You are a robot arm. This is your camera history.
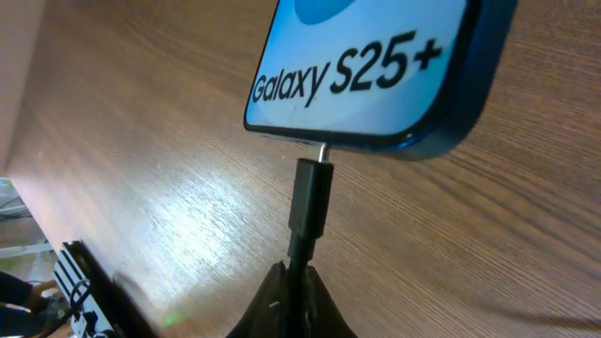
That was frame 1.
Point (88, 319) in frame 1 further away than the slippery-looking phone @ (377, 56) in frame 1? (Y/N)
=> Y
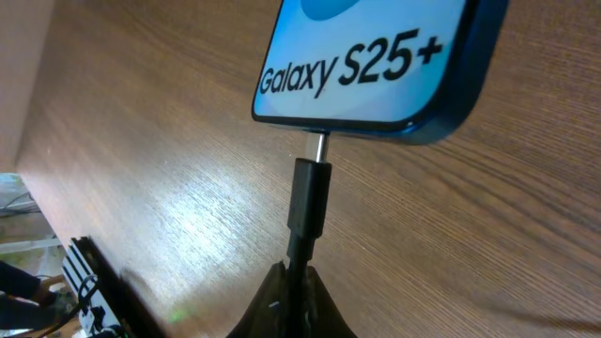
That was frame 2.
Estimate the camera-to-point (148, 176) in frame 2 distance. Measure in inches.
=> 15.7 inches
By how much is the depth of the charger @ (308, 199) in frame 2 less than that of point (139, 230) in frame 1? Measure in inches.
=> 12.0 inches
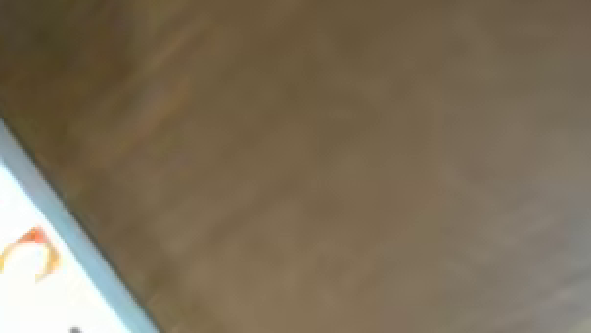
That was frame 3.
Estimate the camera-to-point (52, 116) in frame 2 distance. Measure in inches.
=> 22.5 inches
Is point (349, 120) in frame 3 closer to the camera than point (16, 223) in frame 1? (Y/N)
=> Y
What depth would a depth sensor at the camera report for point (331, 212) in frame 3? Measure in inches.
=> 8.5 inches
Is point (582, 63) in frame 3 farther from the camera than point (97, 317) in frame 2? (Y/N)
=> N
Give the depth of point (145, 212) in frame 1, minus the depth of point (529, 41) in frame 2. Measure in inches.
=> 7.5 inches
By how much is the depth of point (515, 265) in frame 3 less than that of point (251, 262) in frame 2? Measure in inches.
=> 3.6 inches
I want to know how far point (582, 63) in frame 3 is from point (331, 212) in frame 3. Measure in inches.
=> 3.4 inches
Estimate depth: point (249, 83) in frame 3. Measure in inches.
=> 8.4 inches
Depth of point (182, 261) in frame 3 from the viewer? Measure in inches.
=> 8.9 inches
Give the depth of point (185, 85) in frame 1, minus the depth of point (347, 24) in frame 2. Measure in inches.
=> 11.6 inches
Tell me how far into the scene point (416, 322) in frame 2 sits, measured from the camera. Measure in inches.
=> 8.6 inches
